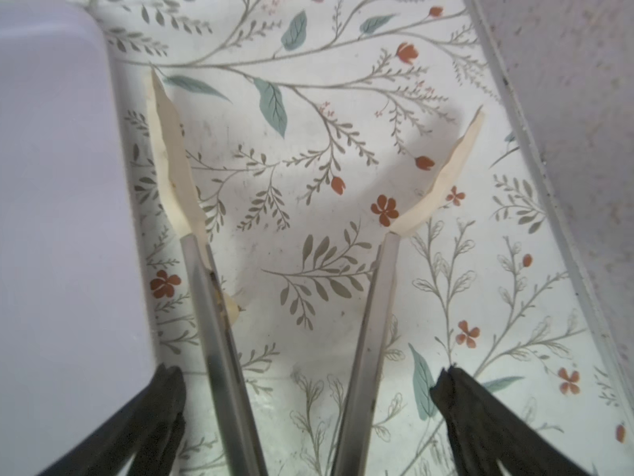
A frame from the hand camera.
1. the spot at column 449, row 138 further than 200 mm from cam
no
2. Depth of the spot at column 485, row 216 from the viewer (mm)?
163 mm
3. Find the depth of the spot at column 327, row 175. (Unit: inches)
6.2 in
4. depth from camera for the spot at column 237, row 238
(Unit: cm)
14.7 cm
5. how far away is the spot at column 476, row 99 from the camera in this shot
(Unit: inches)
7.0 in
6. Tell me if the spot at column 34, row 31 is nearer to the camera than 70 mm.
no
